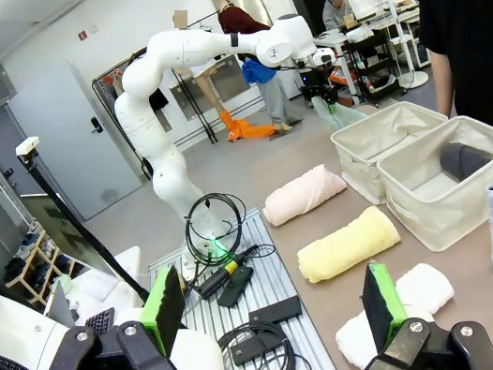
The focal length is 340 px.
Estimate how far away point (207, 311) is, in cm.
97.8
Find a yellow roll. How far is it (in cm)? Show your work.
Position in the image: (370, 234)
Endpoints: (302, 274), (389, 221)
Size in pixels = sqrt((389 - 302)^2 + (274 - 221)^2) = 102 px
Actual size ≈ 21.8 cm
Distance = focal length * actual size / size in pixels = 340 * 21.8 / 102 = 72.7 cm
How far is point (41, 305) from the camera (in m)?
2.106
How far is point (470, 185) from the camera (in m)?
0.580
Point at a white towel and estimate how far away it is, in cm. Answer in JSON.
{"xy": [424, 288], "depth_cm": 51.8}
